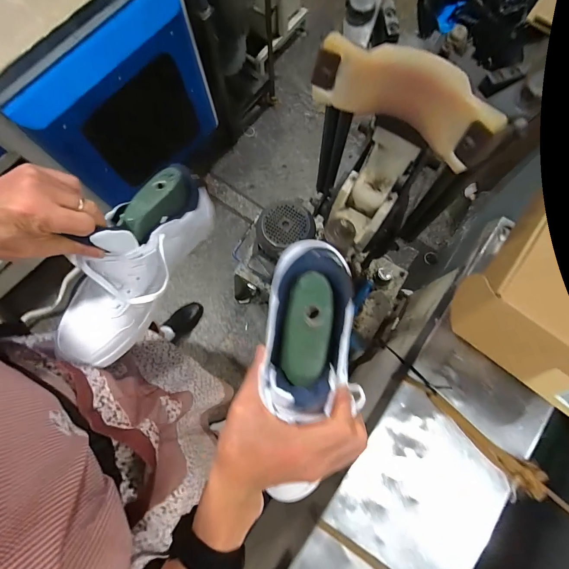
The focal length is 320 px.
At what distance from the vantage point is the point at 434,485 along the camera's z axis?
0.536 m

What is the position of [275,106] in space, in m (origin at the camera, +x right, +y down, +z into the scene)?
(-0.041, -0.821, 1.488)

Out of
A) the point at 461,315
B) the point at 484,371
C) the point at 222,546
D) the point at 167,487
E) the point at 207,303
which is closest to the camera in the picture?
the point at 222,546

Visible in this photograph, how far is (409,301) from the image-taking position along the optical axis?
107.8 cm

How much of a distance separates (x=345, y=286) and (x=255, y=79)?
4.850 feet

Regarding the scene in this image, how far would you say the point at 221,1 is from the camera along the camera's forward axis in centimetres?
101.4

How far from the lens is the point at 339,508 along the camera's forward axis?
1.735 ft

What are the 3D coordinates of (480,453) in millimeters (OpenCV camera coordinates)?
(329, 284, 542)

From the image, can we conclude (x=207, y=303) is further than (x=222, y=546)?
Yes

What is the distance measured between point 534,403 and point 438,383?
0.163 m

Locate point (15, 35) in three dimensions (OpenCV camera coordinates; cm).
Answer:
(-59.6, -55.2, 71.5)

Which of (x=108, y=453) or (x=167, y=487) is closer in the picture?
(x=108, y=453)

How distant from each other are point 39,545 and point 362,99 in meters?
0.473

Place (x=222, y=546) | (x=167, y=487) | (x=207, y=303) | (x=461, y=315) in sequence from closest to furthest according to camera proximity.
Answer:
(x=222, y=546), (x=167, y=487), (x=461, y=315), (x=207, y=303)

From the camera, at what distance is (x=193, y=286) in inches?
51.63

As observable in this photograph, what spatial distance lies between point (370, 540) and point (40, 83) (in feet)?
3.537

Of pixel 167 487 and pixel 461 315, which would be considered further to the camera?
pixel 461 315

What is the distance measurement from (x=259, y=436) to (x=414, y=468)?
1.320 feet

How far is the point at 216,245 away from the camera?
1.340m

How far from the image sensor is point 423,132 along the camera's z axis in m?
0.355

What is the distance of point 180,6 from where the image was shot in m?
0.794

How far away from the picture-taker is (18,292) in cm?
118.0

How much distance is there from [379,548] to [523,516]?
0.839 ft
